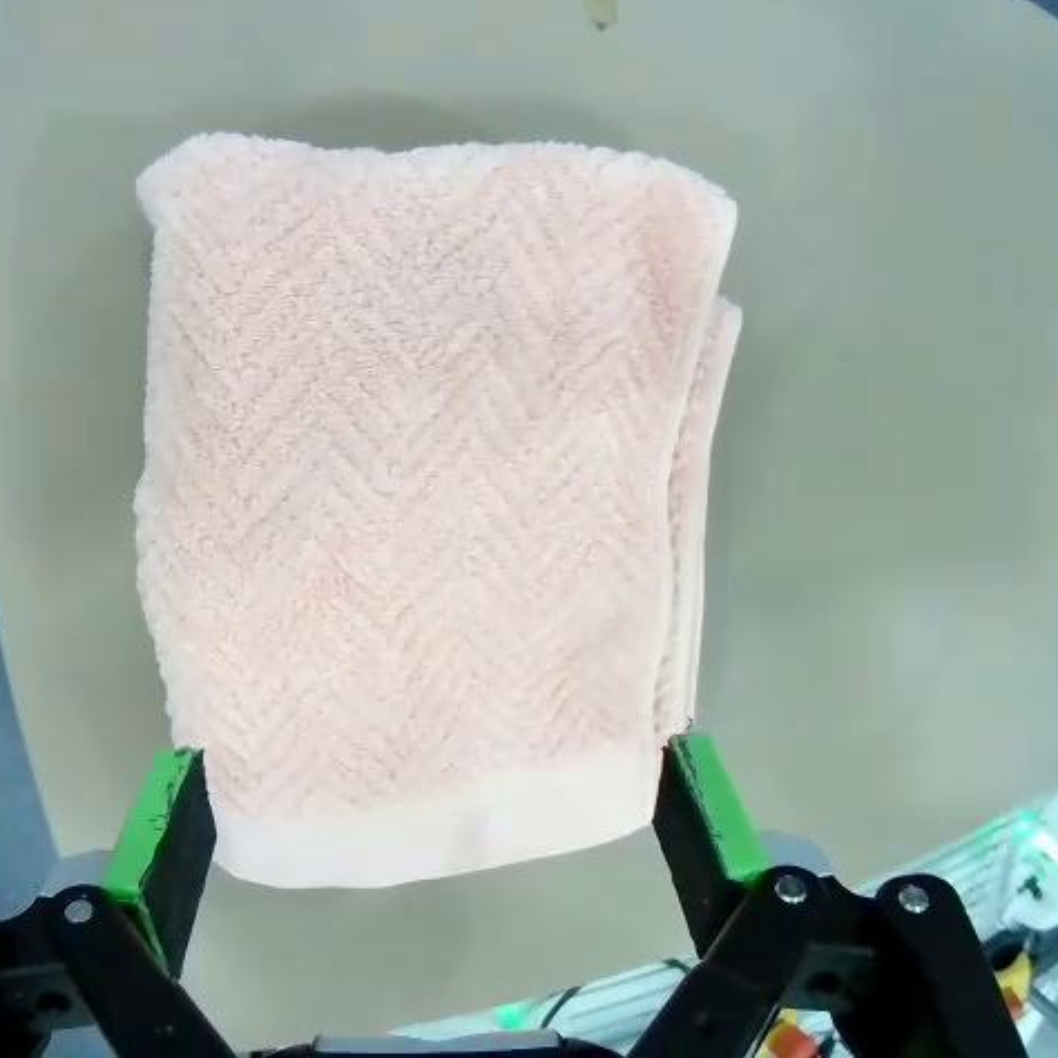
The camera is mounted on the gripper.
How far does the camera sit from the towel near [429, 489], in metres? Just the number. 0.249
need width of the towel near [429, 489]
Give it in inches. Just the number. 7.5
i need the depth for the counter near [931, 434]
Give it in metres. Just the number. 0.383
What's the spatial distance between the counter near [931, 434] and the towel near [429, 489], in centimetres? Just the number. 30.6
